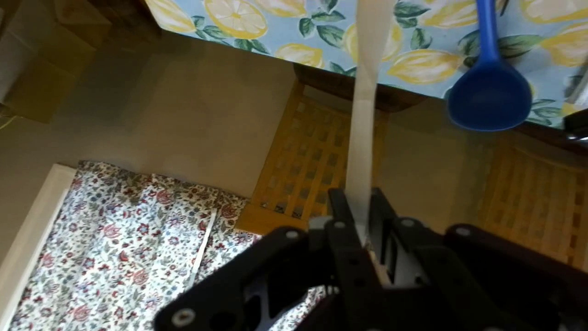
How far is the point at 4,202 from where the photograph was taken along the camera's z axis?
1135 millimetres

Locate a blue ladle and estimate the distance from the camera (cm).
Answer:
(490,96), 38.1 cm

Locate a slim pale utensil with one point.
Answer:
(362,133)

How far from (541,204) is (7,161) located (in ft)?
5.723

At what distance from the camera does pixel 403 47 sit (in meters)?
0.396

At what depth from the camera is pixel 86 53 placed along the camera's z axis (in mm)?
1022

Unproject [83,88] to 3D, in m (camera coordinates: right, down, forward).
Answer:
(-0.814, -0.304, 1.287)

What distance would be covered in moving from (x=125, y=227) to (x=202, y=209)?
10.17 inches

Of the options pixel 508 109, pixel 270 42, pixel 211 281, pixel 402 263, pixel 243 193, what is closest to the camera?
pixel 211 281

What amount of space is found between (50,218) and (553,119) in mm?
1344

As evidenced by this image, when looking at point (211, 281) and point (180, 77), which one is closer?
point (211, 281)

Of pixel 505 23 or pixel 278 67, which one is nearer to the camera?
pixel 505 23

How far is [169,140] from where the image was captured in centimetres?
126.1

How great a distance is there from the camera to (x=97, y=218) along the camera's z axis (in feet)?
3.745

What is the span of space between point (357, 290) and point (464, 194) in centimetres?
130.6

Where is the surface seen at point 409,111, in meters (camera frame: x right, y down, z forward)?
(0.428, -0.215, 1.278)

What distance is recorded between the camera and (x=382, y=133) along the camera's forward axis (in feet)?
3.741

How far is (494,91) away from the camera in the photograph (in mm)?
377

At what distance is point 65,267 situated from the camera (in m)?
1.082
